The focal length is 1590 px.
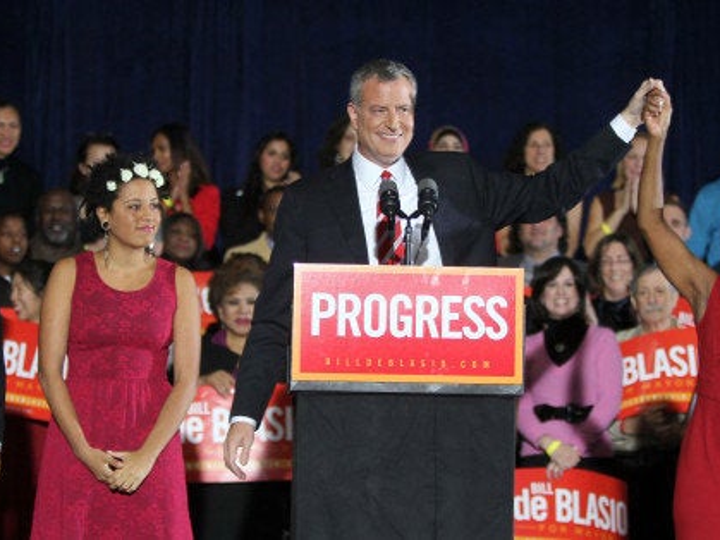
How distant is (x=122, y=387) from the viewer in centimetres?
481

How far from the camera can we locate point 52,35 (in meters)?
9.78

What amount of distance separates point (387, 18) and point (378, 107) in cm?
604

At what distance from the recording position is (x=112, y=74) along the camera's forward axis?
993 cm

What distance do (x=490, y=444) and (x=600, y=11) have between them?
22.9 ft

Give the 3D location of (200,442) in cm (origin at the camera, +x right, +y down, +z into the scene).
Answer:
(-59, 64, 584)

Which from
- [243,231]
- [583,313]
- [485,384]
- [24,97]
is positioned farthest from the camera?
[24,97]

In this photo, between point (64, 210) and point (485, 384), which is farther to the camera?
point (64, 210)

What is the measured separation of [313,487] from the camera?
11.9 feet

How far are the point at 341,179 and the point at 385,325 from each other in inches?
33.3

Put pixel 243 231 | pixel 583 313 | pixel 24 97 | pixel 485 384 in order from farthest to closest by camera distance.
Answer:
1. pixel 24 97
2. pixel 243 231
3. pixel 583 313
4. pixel 485 384

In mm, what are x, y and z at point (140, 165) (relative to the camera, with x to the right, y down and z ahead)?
(-699, -330, 5040)

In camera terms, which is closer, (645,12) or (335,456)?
(335,456)

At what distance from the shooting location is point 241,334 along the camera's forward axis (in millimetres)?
6262

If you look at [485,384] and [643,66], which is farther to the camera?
[643,66]

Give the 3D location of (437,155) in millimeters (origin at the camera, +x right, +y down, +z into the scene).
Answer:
(211, -312, 4356)

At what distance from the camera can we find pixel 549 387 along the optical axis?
6.32 metres

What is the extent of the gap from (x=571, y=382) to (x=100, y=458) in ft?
7.45

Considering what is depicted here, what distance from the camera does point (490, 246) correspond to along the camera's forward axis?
427 cm

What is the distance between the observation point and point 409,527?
361cm

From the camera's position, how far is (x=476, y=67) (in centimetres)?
1021

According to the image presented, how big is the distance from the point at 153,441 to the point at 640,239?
4.33 meters

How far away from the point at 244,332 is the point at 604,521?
156 cm
